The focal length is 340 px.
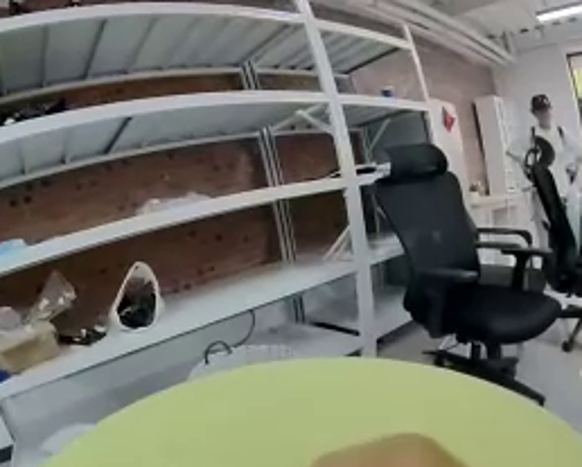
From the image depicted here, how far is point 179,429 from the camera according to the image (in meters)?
0.35

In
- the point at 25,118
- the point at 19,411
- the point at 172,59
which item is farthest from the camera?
the point at 172,59

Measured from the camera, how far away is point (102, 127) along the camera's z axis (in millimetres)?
1315

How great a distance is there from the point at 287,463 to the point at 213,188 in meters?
2.00

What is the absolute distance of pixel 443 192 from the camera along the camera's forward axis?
1.83m

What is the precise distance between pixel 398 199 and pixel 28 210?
1.79 metres

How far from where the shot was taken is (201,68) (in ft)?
6.97

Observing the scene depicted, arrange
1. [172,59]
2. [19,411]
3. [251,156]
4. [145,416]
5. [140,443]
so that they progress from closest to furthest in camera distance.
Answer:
[140,443] → [145,416] → [19,411] → [172,59] → [251,156]

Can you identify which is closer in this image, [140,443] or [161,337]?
[140,443]

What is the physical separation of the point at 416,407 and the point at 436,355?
1.76 meters

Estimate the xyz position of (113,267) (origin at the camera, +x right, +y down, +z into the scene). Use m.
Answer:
(-0.946, 0.143, 1.716)

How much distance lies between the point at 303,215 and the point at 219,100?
4.096ft

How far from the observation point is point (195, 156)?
2114mm

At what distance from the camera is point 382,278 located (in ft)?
10.34

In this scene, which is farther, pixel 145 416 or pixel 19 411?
pixel 19 411

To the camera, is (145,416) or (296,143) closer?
(145,416)

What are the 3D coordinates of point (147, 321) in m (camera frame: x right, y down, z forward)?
(-0.547, 0.329, 1.235)

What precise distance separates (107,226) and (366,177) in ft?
4.63

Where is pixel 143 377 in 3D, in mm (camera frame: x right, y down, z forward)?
(-815, 810, 1713)

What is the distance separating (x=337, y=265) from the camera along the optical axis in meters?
1.90

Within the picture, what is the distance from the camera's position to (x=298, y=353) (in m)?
1.90

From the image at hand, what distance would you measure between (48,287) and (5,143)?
0.57 m

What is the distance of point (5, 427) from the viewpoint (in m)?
1.10
